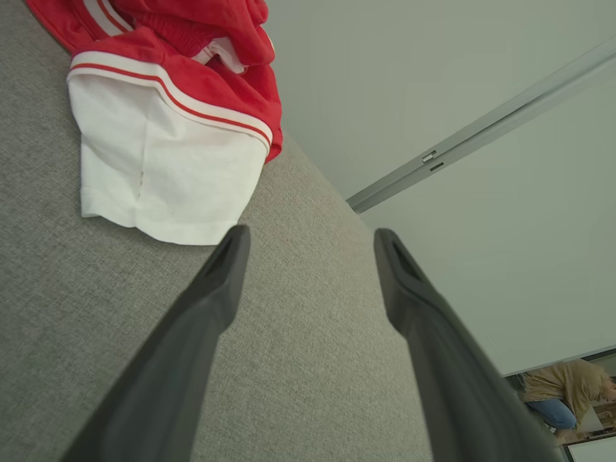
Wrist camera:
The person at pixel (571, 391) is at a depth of 94 in.
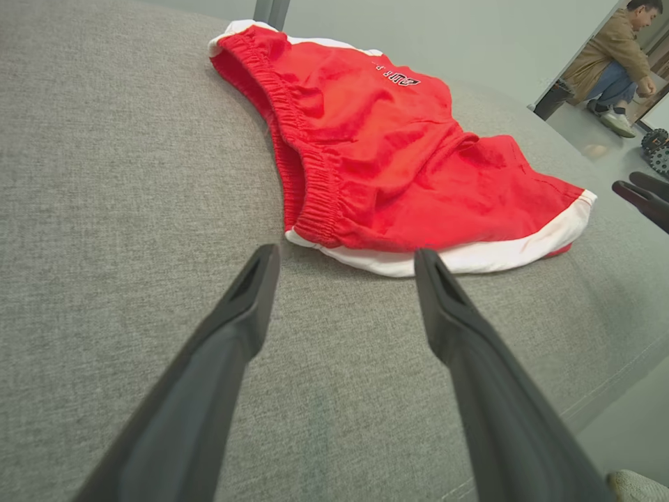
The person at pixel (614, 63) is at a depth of 86 in.
